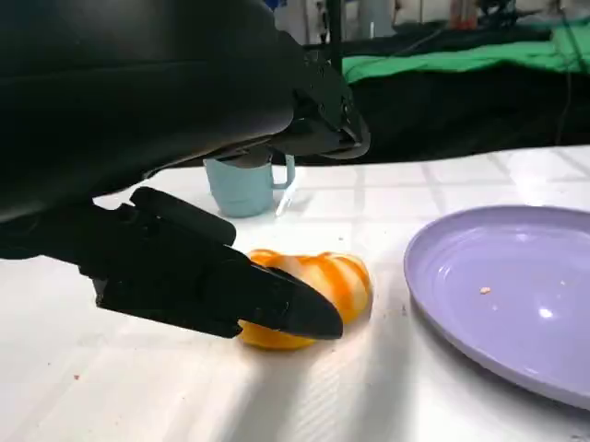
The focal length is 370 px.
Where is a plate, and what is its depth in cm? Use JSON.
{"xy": [516, 295], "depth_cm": 25.3}
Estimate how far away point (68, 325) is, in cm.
27.8
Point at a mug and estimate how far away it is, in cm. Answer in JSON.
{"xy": [244, 184], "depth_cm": 39.9}
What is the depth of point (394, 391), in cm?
20.0
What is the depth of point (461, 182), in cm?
44.3
